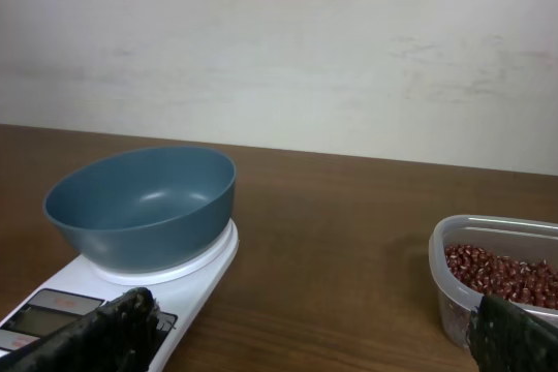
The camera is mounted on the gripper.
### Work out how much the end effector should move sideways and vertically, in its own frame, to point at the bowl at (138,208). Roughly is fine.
left by 0.21 m; down by 0.11 m

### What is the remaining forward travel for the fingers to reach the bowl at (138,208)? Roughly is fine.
about 0.27 m

